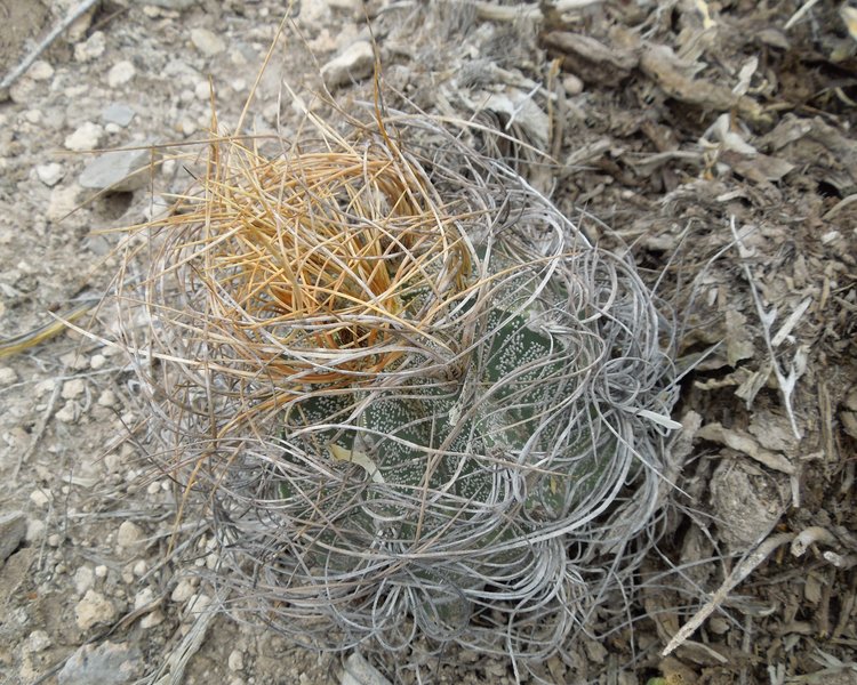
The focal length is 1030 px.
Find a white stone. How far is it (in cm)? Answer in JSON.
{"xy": [103, 665], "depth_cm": 30.5}
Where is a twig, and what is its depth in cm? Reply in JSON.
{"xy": [768, 340], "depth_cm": 30.8}
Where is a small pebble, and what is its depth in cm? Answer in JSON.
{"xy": [350, 65], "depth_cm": 37.8}
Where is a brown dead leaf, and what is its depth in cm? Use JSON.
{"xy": [693, 87], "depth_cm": 35.9}
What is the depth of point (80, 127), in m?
0.377
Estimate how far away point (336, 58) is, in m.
0.386
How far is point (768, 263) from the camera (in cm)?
32.2
